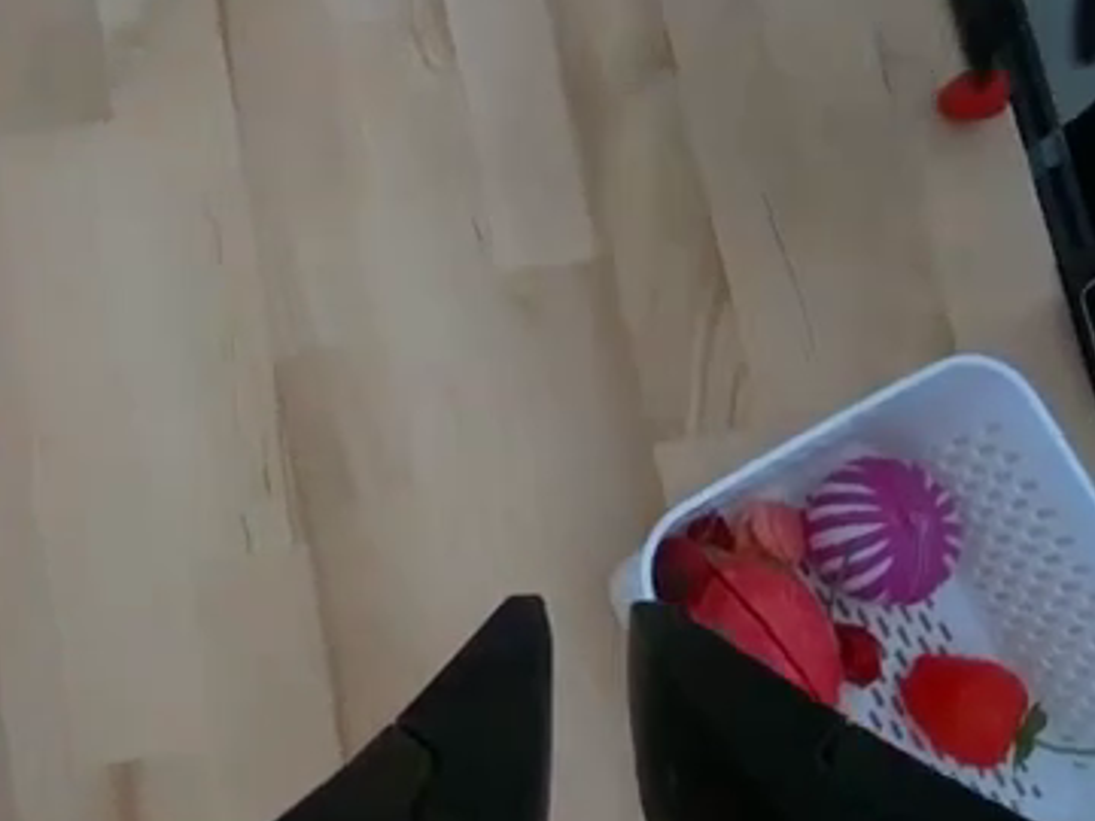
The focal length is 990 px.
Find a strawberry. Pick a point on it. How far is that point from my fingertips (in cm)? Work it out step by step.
Where the fingertips would meet: pixel (591, 653), depth ≈ 11.0 cm
Strawberry: pixel (962, 694), depth ≈ 36.2 cm
Forward = object depth − fingertip depth = 36.2 − 11.0 = 25.2 cm
Right of the fingertips ≈ 16.1 cm
Down from the fingertips ≈ 6.0 cm
Total distance = √(forward² + right² + down²) = √(25.2² + 16.1² + 6.0²) = 30.5 cm
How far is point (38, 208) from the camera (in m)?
0.378
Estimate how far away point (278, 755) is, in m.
0.355
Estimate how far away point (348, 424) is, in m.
0.379
